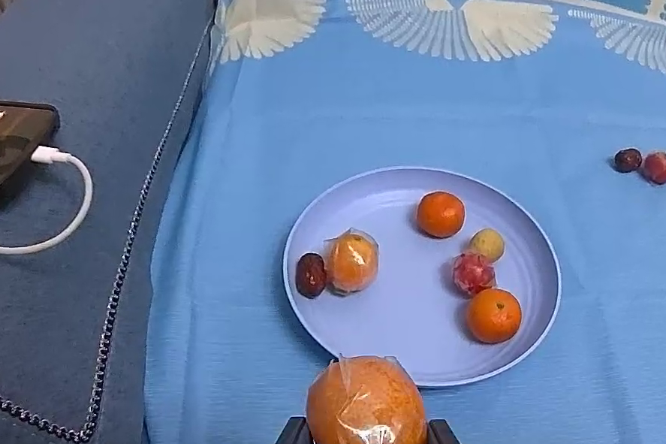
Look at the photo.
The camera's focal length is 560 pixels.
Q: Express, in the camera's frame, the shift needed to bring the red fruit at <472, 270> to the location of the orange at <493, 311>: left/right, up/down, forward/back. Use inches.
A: right: 0.4, down: 1.1 and back: 0.9
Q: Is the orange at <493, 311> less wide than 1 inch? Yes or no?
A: no
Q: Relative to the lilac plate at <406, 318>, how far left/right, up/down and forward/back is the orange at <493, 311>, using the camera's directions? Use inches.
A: right: 2.2, up: 0.2 and back: 1.0
